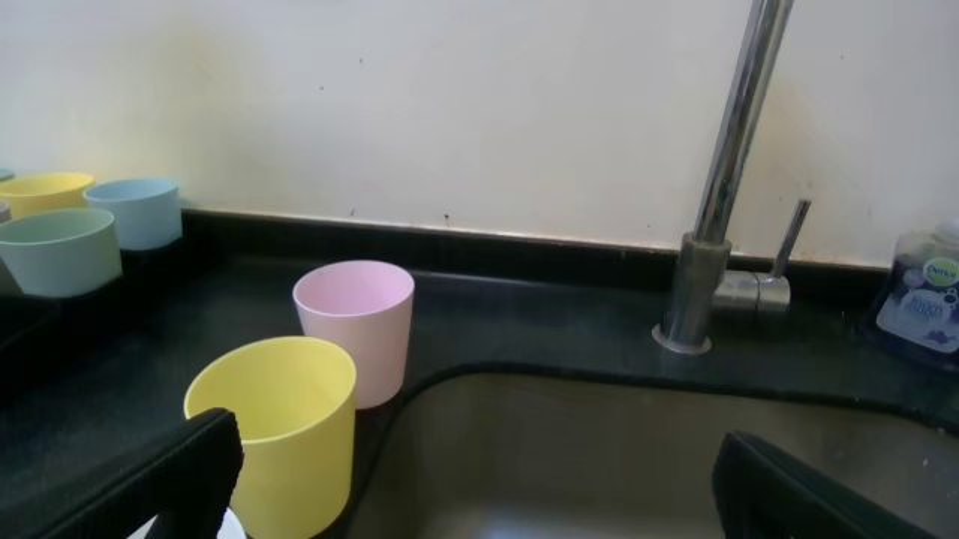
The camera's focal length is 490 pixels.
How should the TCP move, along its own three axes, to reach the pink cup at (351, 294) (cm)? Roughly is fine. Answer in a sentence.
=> Using the gripper's own axes, the move from the fingertips to the pink cup at (351, 294) is 9 cm left, 10 cm down and 22 cm forward.
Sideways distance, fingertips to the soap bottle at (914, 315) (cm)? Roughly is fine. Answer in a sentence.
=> Lining my fingers up with the soap bottle at (914, 315) takes a sideways move of 34 cm right.
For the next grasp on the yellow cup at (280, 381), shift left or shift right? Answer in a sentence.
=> The side of the gripper that the yellow cup at (280, 381) is on is the left.
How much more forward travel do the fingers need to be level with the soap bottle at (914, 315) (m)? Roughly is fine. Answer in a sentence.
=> The along-axis distance from the fingertips to the soap bottle at (914, 315) works out to 0.26 m.
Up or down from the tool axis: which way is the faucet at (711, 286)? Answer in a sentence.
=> In the end effector's frame, the vertical direction toward the faucet at (711, 286) is down.
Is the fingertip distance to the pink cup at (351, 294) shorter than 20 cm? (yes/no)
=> no
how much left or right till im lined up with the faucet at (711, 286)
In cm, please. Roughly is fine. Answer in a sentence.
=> The horizontal offset in the image from the tool tip to the faucet at (711, 286) is 17 cm right.
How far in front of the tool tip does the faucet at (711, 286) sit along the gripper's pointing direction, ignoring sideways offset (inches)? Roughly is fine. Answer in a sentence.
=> Projected onto the approach axis, the distance from the fingertips to the faucet at (711, 286) comes to 10 in.
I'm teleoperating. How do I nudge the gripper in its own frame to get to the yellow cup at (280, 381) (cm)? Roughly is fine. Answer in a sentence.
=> Using the gripper's own axes, the move from the fingertips to the yellow cup at (280, 381) is 11 cm left, 10 cm down and 13 cm forward.
